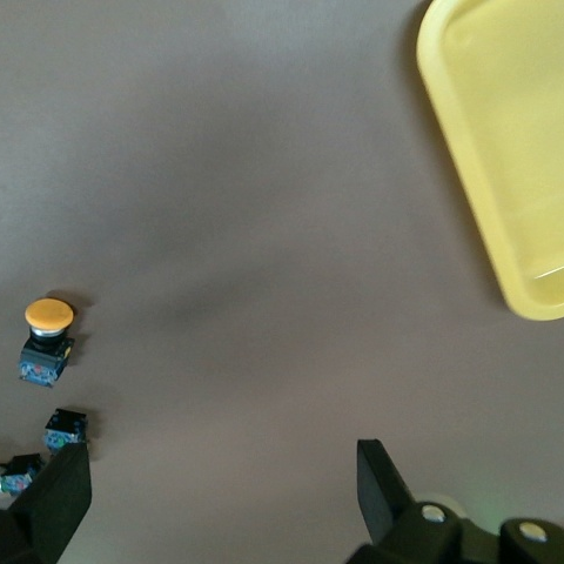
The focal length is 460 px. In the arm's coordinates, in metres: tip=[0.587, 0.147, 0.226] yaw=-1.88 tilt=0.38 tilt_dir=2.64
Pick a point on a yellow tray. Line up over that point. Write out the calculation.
Yellow tray: at (524, 75)
Where the gripper would land: (259, 224)
Gap right in the picture ≈ 0.180 m
Gap up in the picture ≈ 0.110 m
Picture right, in the arm's axes = (cos(yaw), sin(yaw)) = (cos(-1.88), sin(-1.88)) = (-0.304, -0.953)
Picture up, in the arm's axes = (-sin(yaw), cos(yaw)) = (0.953, -0.304)
Move = gap right * picture right + gap up * picture up = 0.180 * (-0.304, -0.953) + 0.110 * (0.953, -0.304) = (0.050, -0.205) m
Goal = tip + move = (0.587, 0.147) + (0.050, -0.205) = (0.637, -0.058) m
Length of the move = sqrt(0.050^2 + (-0.205)^2) = 0.211 m
Lined up already (within 0.02 m)? 0.211 >= 0.02, so no
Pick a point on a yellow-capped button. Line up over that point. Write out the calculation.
Yellow-capped button: at (48, 314)
Where the gripper would land: (259, 224)
Gap right in the picture ≈ -0.181 m
Gap up in the picture ≈ -0.076 m
Picture right, in the arm's axes = (cos(yaw), sin(yaw)) = (cos(-1.88), sin(-1.88)) = (-0.304, -0.953)
Picture up, in the arm's axes = (-sin(yaw), cos(yaw)) = (0.953, -0.304)
Move = gap right * picture right + gap up * picture up = -0.181 * (-0.304, -0.953) + (-0.076) * (0.953, -0.304) = (-0.017, 0.196) m
Goal = tip + move = (0.587, 0.147) + (-0.017, 0.196) = (0.570, 0.343) m
Length of the move = sqrt((-0.017)^2 + 0.196^2) = 0.197 m
Lined up already (within 0.02 m)? 0.197 >= 0.02, so no
